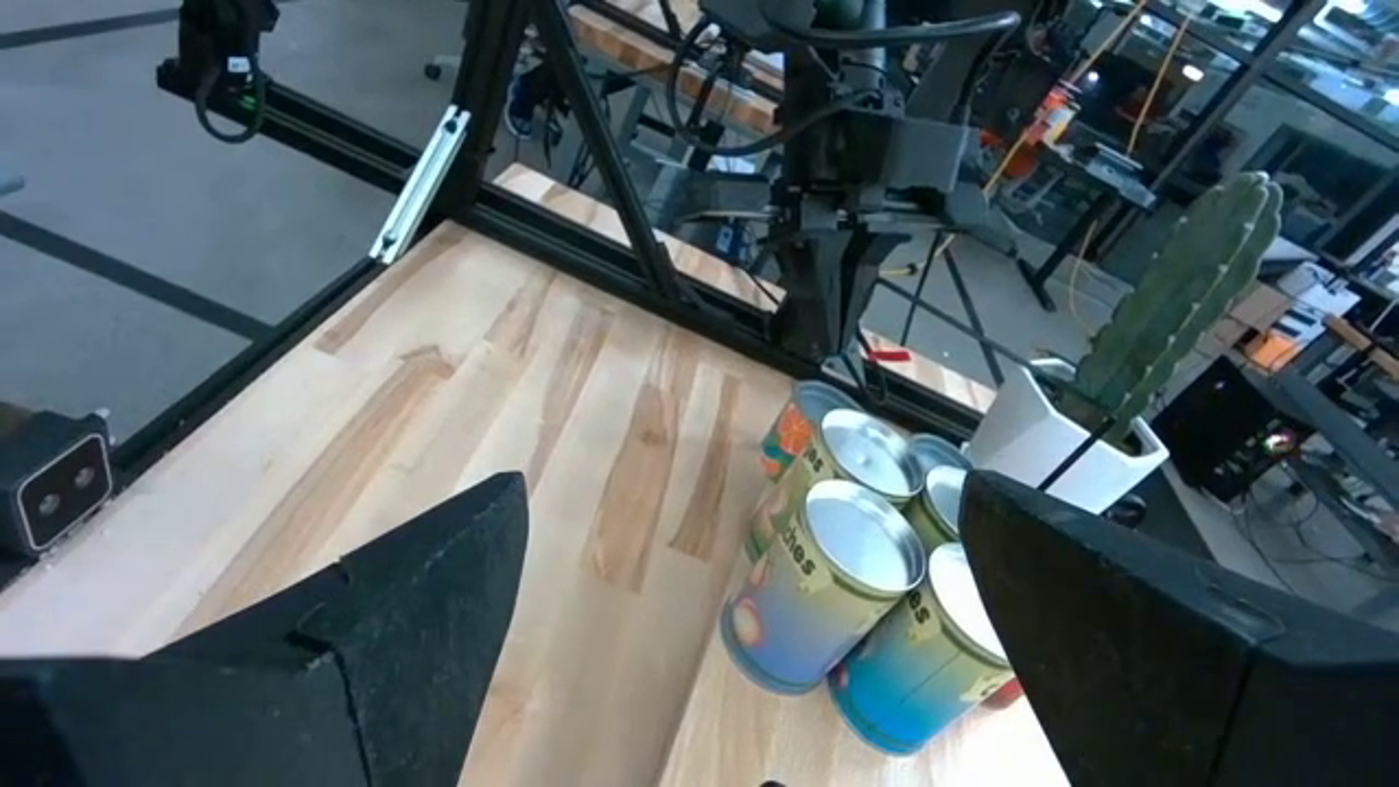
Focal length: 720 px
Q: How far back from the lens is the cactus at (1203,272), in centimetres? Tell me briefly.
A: The cactus at (1203,272) sits 50.9 centimetres from the camera.
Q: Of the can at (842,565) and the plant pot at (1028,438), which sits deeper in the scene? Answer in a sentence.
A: When the can at (842,565) and the plant pot at (1028,438) are compared by camera distance, the farther is the plant pot.
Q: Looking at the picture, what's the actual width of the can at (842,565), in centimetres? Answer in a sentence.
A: From the image, the width of the can at (842,565) is estimated at 6.1 centimetres.
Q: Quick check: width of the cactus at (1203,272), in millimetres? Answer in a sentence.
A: A gripper closing on the cactus at (1203,272) needs an opening of about 57 millimetres.
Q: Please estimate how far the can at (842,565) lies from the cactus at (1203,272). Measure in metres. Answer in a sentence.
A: The vector from the can at (842,565) to the cactus at (1203,272) has a length of 0.386 metres.
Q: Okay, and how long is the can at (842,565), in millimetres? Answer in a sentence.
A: The physical length of the can at (842,565) comes to roughly 115 millimetres.
